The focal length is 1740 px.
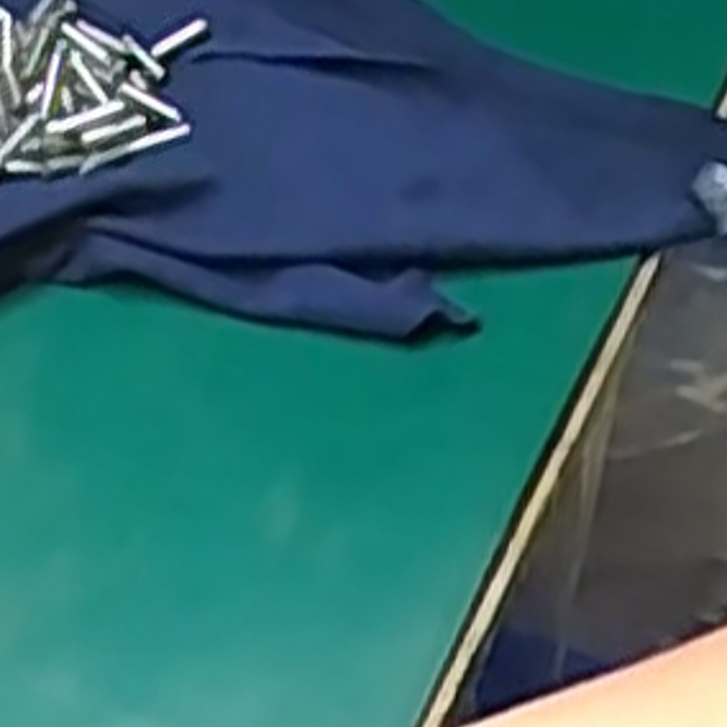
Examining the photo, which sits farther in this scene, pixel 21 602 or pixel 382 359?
pixel 382 359

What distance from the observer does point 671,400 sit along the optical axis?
0.744 m

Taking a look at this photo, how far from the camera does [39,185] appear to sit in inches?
20.13

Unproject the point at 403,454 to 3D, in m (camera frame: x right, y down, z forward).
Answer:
(0.010, 0.024, 0.472)

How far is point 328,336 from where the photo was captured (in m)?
0.493

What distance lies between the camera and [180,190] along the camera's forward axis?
0.500 m

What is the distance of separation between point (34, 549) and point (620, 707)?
0.158 metres

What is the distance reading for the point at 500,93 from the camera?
559 millimetres

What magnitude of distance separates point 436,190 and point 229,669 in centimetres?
16.6

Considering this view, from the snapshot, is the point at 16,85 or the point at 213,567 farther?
the point at 16,85

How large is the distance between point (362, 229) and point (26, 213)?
9.8 centimetres

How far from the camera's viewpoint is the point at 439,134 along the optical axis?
1.735 ft

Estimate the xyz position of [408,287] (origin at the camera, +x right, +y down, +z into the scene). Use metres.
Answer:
(0.013, -0.022, 0.499)

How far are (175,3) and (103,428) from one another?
0.171 metres

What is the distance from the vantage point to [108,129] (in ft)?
1.730

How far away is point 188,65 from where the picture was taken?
1.800ft

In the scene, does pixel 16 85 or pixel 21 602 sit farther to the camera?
pixel 16 85

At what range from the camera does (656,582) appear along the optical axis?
27.12 inches

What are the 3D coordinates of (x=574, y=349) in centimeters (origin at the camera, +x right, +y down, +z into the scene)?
(5.9, -0.4, 49.9)

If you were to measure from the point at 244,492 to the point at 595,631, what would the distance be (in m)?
0.274

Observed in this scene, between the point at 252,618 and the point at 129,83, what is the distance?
0.194m
